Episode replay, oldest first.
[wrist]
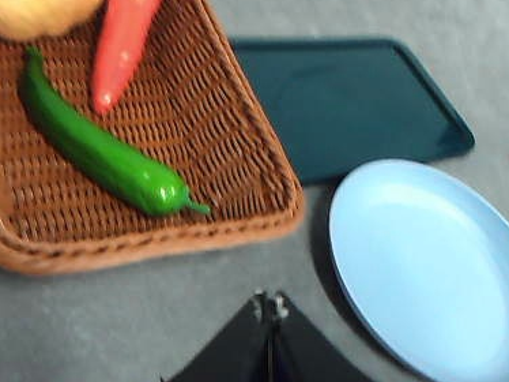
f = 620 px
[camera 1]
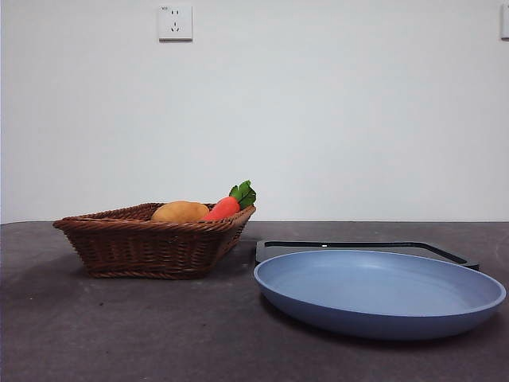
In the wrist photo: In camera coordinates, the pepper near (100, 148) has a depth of 0.381 m.
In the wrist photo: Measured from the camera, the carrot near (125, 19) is 0.441 m away.
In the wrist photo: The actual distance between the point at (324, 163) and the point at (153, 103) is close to 0.148 m.
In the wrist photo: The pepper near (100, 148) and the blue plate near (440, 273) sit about 0.283 m from each other.
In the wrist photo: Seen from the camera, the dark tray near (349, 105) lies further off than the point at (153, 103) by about 0.111 m.
